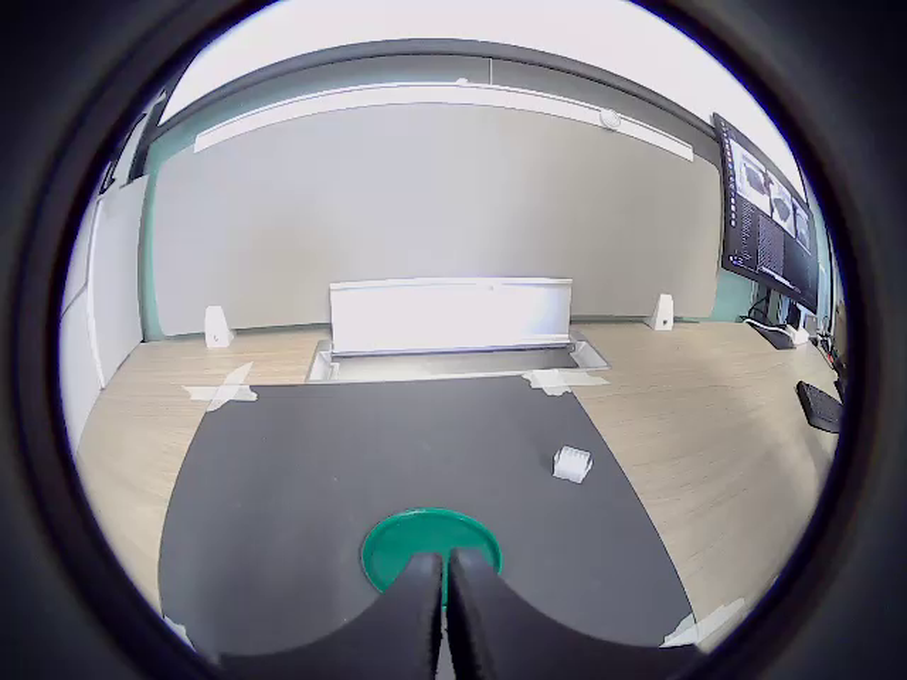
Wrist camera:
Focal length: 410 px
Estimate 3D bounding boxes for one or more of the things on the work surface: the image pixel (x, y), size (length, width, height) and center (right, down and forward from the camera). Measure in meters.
1. white plastic block: [571, 463]; [0.029, 0.012, 0.023]; [0.090, 0.097, 0.286] m

